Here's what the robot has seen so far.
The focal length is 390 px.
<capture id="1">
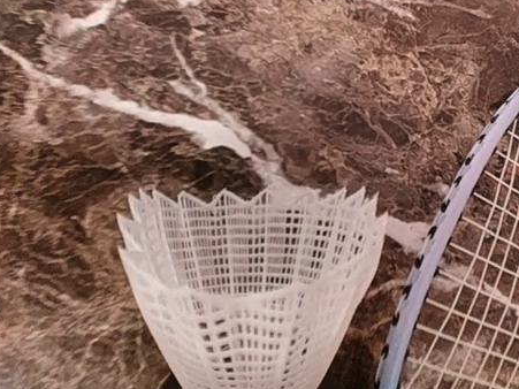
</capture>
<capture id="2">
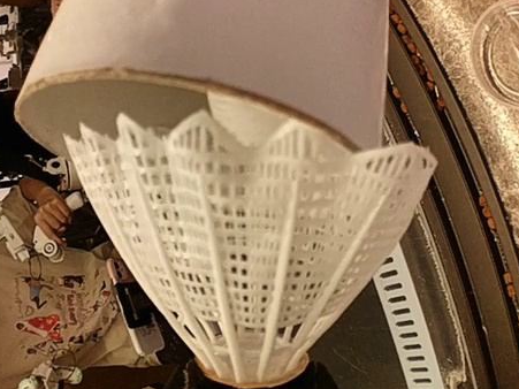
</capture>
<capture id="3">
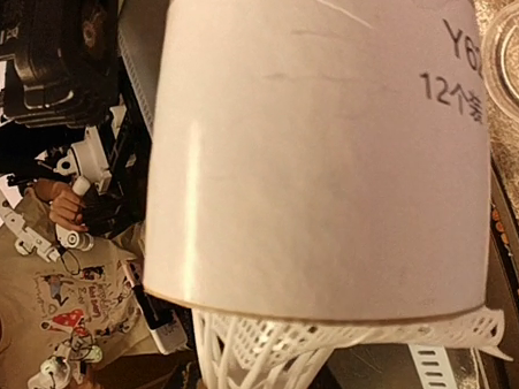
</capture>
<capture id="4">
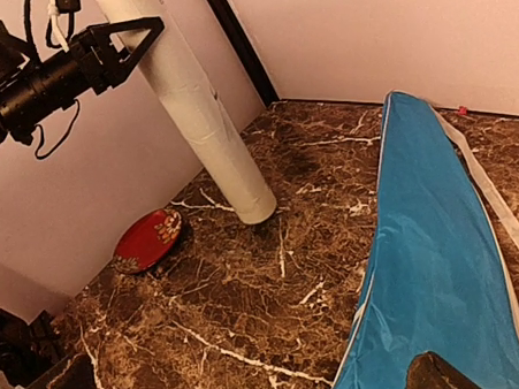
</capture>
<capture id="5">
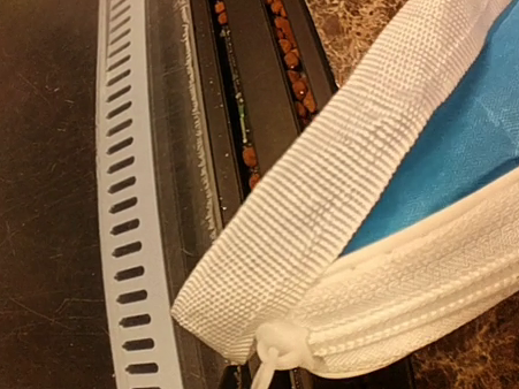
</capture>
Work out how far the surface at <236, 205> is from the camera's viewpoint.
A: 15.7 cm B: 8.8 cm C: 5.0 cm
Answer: A
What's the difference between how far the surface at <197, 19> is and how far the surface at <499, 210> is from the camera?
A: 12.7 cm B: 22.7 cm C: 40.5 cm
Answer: A
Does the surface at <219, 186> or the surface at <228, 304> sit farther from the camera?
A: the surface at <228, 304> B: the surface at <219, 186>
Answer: B
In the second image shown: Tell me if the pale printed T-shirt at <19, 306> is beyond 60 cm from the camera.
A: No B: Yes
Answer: B
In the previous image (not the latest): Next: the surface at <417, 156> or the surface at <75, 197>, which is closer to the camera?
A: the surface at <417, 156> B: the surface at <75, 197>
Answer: A
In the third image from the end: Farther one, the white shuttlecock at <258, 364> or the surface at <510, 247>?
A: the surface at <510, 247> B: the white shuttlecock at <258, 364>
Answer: A
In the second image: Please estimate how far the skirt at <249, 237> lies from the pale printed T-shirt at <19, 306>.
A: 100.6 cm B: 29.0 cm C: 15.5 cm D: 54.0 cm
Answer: A
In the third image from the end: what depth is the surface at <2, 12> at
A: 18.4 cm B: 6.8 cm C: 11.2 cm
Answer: B
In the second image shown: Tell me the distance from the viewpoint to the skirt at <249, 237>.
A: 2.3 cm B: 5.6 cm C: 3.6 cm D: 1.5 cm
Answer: B
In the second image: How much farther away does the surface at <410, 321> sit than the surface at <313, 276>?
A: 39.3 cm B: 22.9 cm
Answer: B
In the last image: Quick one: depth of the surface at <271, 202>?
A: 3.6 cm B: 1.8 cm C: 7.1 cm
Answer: C
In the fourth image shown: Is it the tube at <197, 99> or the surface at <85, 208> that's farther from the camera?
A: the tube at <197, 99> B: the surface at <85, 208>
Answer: B
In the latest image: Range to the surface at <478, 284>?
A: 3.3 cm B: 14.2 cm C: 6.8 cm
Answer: C
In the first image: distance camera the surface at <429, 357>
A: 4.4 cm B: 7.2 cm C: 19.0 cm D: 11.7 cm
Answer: D
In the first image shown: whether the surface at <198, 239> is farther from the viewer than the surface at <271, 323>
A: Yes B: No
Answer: A
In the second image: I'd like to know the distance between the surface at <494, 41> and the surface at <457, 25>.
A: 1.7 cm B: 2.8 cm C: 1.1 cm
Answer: B
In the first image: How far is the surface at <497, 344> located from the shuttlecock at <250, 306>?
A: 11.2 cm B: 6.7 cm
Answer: A
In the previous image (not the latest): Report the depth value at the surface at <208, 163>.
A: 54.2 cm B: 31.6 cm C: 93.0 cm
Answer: A
